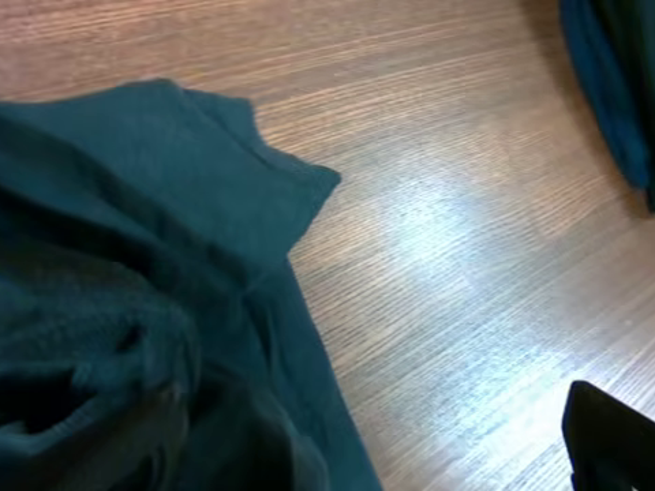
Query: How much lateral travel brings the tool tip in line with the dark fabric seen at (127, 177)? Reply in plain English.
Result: To be in line with the dark fabric seen at (127, 177), the fingertips should slide 11.4 cm to the left.
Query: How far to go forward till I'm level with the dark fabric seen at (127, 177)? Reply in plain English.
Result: Only counting the approach direction, the dark fabric seen at (127, 177) is forward of the fingertip plane by 12.3 cm.
